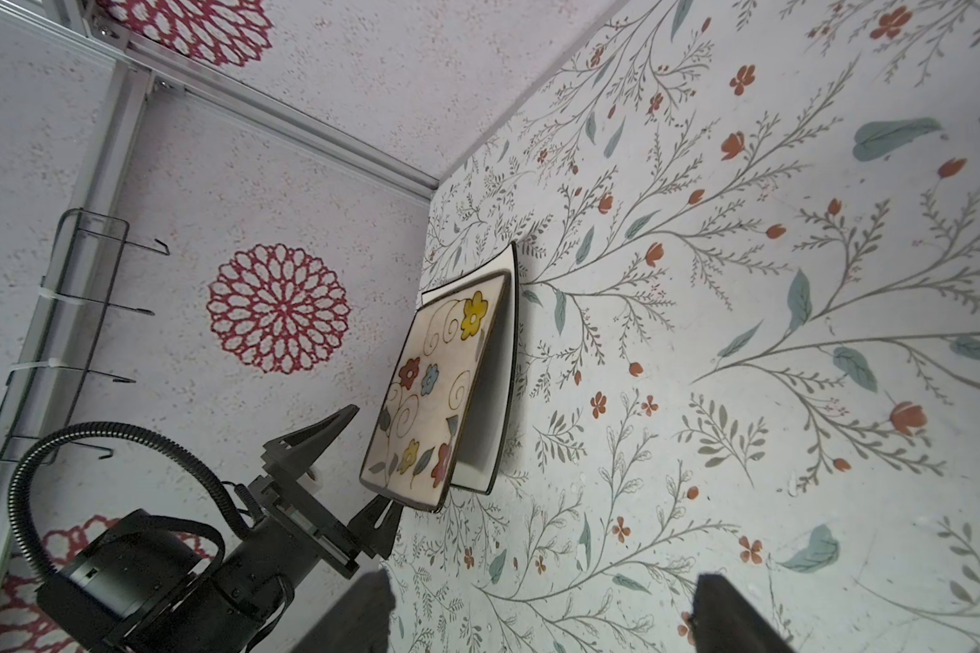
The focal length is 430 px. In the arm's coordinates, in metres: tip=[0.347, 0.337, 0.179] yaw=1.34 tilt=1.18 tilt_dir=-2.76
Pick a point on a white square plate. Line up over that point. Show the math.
White square plate: at (492, 392)
Spot straight below the gripper: (844, 570)
Error right in the image ≈ -0.251 m
Error up in the image ≈ 0.133 m
Image right, in the arm's axes = (cos(yaw), sin(yaw)) = (cos(1.34), sin(1.34)) = (0.229, 0.973)
Image up, in the arm's axes = (-sin(yaw), cos(yaw)) = (-0.973, 0.229)
Move = error right * image right + error up * image up = -0.251 * (0.229, 0.973) + 0.133 * (-0.973, 0.229) = (-0.187, -0.214) m
Goal = tip + move = (0.347, 0.337) + (-0.187, -0.214) = (0.160, 0.123) m
Distance to move = sqrt((-0.187)^2 + (-0.214)^2) = 0.284 m
Lined up to begin with (within 0.02 m)? 0.284 >= 0.02, so no
